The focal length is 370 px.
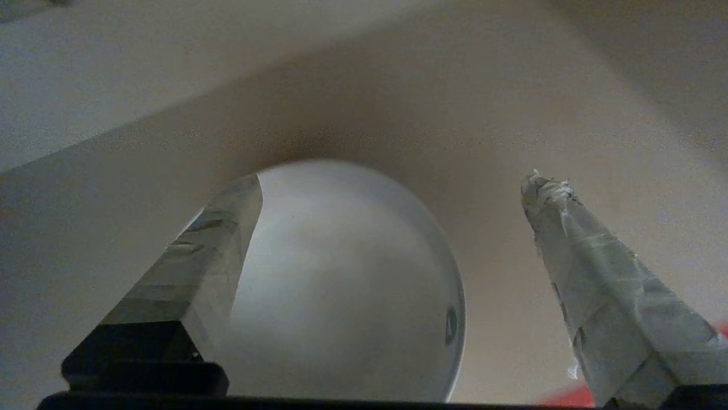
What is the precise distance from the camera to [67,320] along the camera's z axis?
21.6 cm

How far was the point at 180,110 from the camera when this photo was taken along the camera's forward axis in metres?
0.27

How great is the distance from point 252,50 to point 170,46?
0.178 feet

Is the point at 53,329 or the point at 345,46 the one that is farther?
the point at 345,46

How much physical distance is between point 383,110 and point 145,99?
0.564ft

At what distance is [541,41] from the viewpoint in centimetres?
25.0

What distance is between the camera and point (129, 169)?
252 mm

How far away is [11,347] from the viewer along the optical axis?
0.21m

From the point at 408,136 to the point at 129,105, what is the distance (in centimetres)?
20.1

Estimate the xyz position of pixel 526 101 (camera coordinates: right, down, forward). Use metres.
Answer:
(0.102, -0.068, 0.233)

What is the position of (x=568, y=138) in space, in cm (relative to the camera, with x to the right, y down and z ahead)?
(12.0, -4.2, 21.7)

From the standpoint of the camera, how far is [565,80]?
235mm

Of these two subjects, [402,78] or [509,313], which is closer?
[509,313]

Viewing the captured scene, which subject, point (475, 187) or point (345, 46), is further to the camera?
point (345, 46)

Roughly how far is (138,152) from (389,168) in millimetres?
177

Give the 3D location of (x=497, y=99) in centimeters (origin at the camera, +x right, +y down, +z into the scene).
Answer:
(8.5, -7.0, 23.7)

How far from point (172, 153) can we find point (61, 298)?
0.367 feet

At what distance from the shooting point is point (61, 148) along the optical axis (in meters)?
0.26

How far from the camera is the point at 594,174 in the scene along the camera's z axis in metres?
0.21

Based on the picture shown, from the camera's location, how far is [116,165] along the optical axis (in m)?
0.25

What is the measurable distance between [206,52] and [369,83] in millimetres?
116
